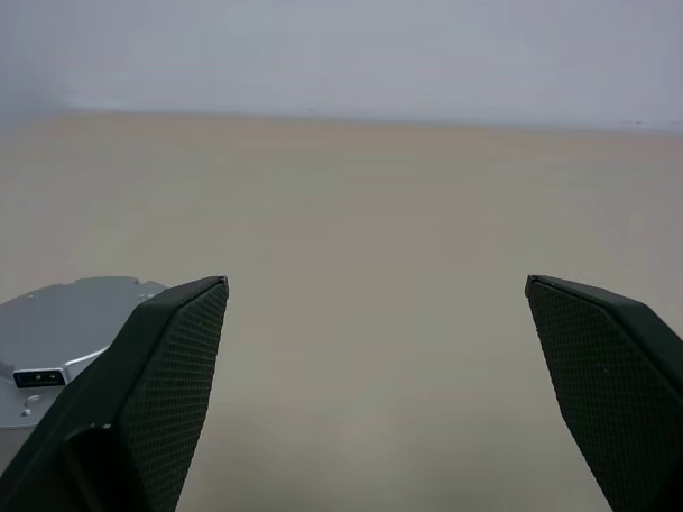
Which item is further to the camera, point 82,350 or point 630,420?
point 82,350

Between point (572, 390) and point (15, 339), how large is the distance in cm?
18.4

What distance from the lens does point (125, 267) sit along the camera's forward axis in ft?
0.931

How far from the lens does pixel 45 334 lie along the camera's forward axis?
166 millimetres

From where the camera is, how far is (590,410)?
77mm

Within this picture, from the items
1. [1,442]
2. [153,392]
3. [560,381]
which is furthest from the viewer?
[1,442]

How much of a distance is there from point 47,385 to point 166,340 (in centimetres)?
12.0

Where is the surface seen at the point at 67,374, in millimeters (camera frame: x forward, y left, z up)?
(152, 95, -41)

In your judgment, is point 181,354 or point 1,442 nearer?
point 181,354

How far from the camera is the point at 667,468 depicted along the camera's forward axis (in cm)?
6.0

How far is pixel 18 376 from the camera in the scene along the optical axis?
15.0 cm

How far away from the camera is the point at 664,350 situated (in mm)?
64

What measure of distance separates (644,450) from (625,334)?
0.056 ft

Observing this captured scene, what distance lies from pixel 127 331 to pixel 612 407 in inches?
3.08

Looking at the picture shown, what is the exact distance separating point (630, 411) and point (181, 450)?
0.072m

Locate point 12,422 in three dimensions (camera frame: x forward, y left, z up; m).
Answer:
(0.144, 0.108, -0.055)

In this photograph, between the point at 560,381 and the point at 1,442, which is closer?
the point at 560,381

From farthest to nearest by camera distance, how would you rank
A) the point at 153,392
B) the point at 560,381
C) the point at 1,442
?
the point at 1,442 > the point at 560,381 > the point at 153,392

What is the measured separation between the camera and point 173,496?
0.069 metres

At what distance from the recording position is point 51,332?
0.546ft

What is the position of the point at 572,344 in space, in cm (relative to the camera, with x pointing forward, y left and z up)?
(8.3, -4.4, -1.7)

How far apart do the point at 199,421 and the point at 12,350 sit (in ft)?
0.389

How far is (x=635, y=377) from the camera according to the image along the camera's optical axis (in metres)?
0.066
